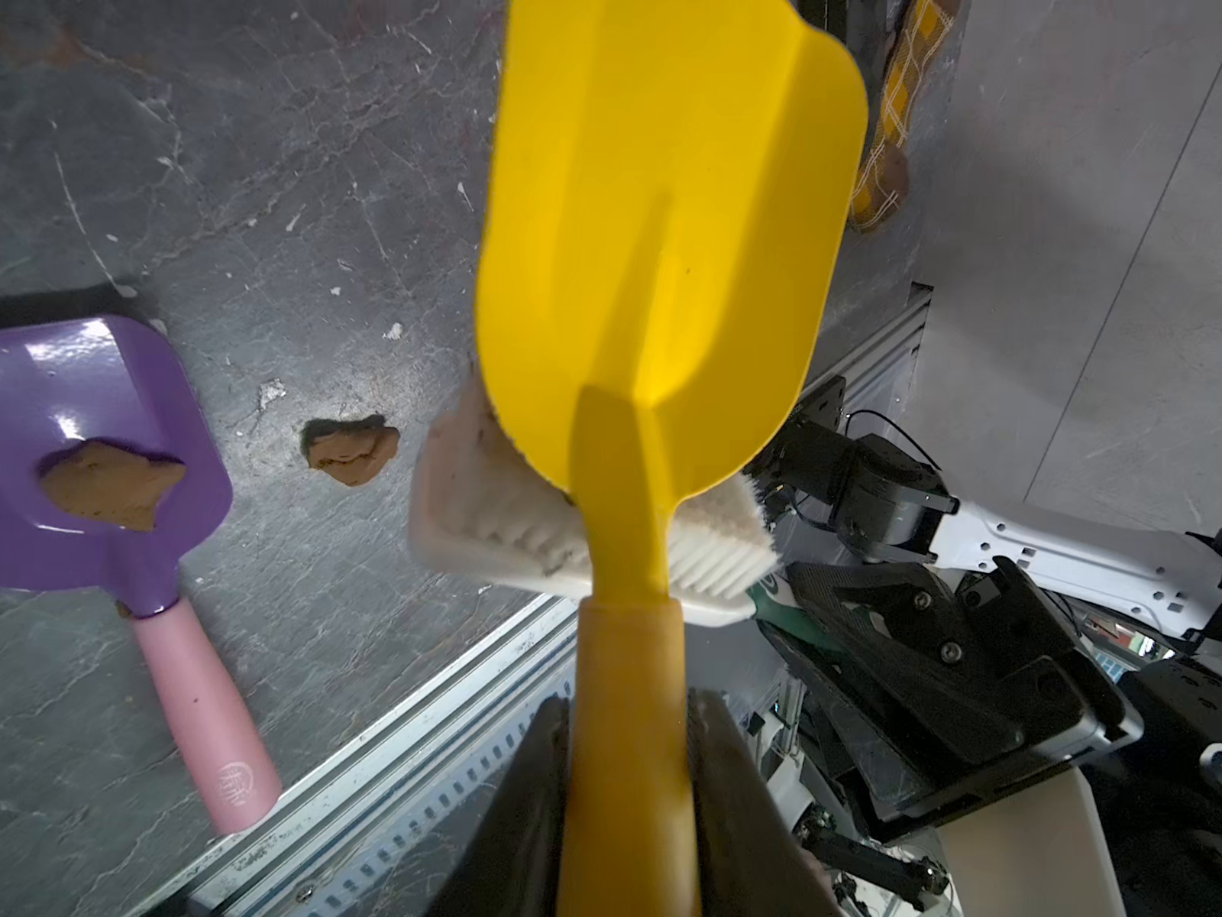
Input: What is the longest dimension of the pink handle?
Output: 9.4 cm.
